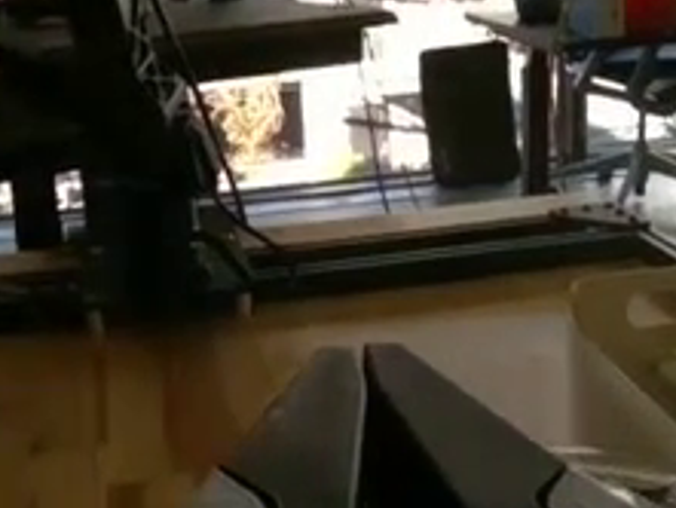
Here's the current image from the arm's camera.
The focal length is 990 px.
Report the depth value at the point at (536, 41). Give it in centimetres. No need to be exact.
250
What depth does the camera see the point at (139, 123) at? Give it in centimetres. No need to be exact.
66
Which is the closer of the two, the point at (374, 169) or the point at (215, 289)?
point at (215, 289)
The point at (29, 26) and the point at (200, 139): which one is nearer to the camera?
point at (200, 139)
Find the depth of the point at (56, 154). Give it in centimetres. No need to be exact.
105
